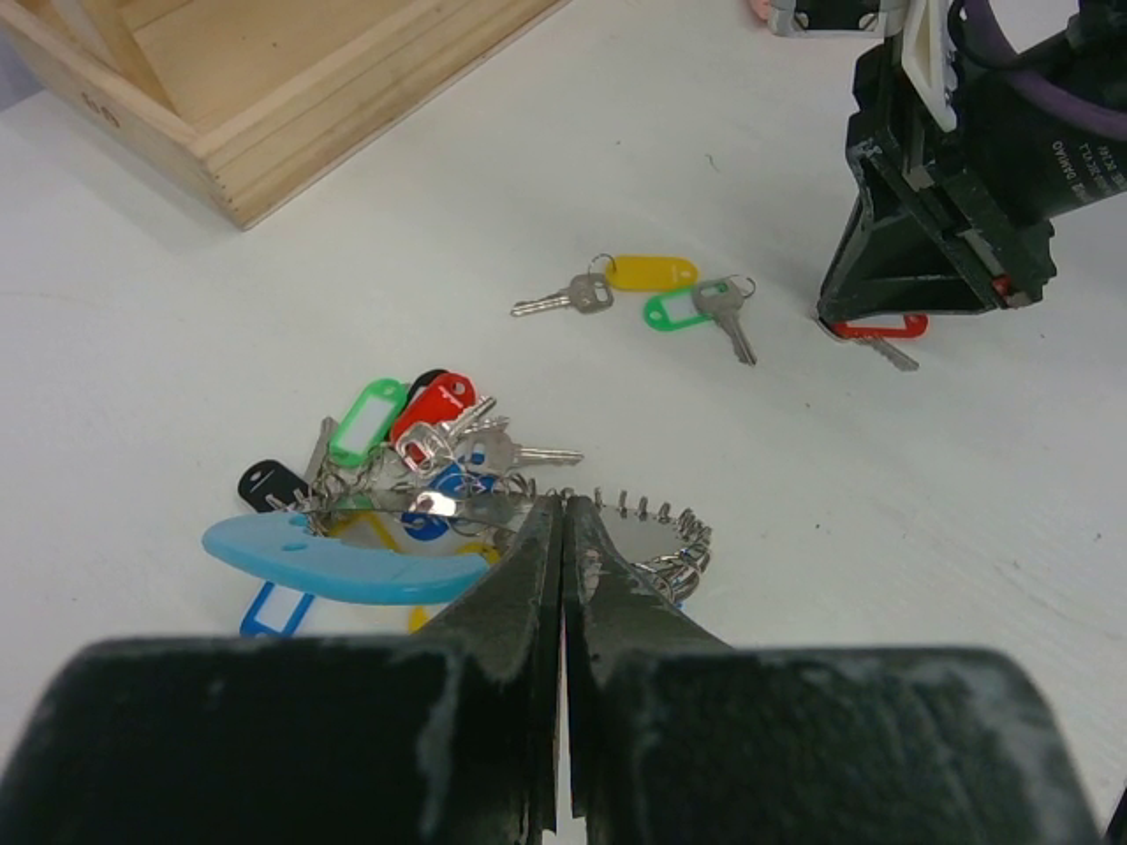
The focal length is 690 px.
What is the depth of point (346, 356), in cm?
34.3
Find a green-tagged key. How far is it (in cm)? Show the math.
Position in the image: (381, 404)
Opposite edges: (339, 464), (395, 380)
Size in the image = √((395 − 339)² + (464 − 380)²) = 101 px
True size ≈ 4.8 cm
Depth = focal length × true size / size in the image = 690 × 4.8 / 101 = 32.8 cm
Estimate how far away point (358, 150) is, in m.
0.42
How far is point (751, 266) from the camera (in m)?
0.36
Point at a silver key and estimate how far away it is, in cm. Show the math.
Position in the image: (589, 294)
Opposite edges: (511, 313), (610, 288)
Size in the image = √((610 − 511)² + (313 − 288)²) = 102 px
True size ≈ 5.3 cm
Depth = focal length × true size / size in the image = 690 × 5.3 / 102 = 35.9 cm
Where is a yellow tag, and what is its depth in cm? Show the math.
Position in the image: (647, 273)
Opposite edges: (604, 273), (698, 273)
Size in the image = 698 − 604 = 94 px
True size ≈ 4.9 cm
Depth = focal length × true size / size in the image = 690 × 4.9 / 94 = 36.0 cm
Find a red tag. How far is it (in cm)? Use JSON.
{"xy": [448, 395], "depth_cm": 31.6}
